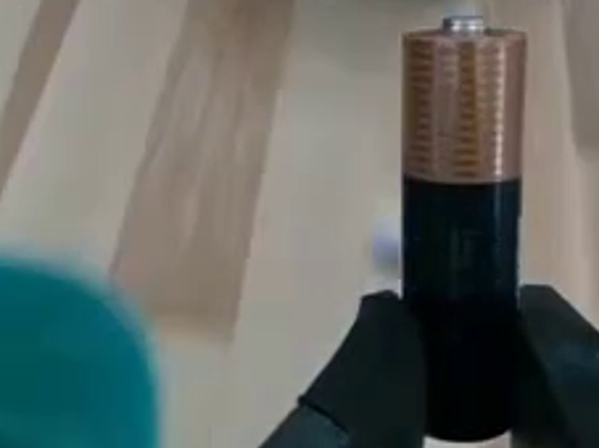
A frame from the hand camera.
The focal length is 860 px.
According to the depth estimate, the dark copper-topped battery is four inches from the camera.
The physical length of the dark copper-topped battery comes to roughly two inches.
